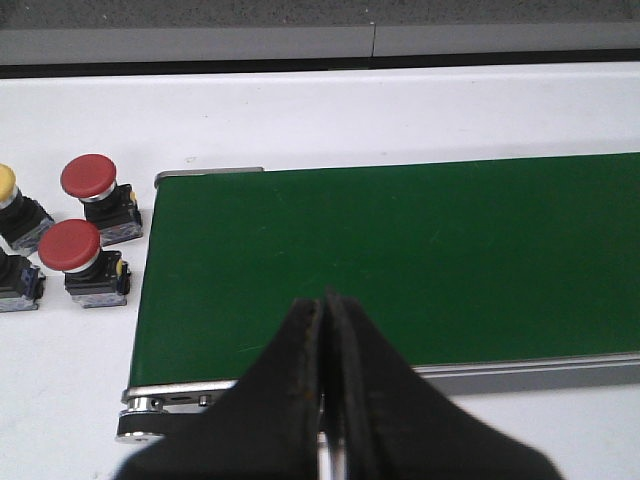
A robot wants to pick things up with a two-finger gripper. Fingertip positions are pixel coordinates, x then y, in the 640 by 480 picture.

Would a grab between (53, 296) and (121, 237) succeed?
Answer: Yes

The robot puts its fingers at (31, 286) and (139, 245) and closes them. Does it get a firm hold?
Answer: Yes

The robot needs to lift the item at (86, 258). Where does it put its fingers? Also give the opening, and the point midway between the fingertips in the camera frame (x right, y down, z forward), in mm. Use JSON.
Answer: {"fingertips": [[46, 293], [124, 238]], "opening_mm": 60, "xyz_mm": [-163, 33, 343]}

